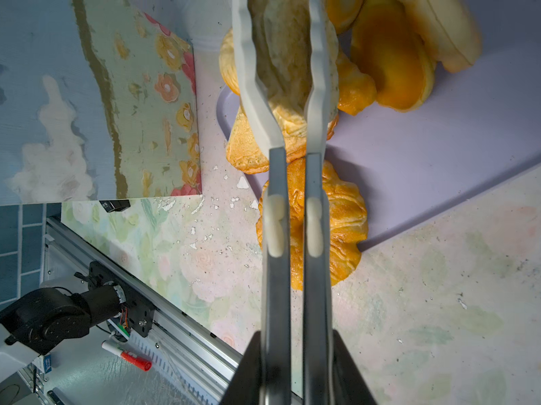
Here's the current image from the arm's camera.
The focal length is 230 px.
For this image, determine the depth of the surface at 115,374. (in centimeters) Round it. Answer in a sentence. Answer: Measured from the camera, the surface at 115,374 is 54 centimeters away.
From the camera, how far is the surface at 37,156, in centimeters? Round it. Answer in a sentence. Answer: The depth of the surface at 37,156 is 21 centimeters.
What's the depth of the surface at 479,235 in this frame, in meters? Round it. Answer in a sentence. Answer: The distance from the camera to the surface at 479,235 is 0.21 meters.
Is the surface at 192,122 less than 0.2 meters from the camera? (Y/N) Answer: N
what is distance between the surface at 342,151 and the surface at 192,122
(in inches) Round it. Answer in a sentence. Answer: The Euclidean distance from the surface at 342,151 to the surface at 192,122 measures 9 inches.
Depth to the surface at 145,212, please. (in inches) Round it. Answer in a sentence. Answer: Relative to the camera, the surface at 145,212 sits at a depth of 18 inches.
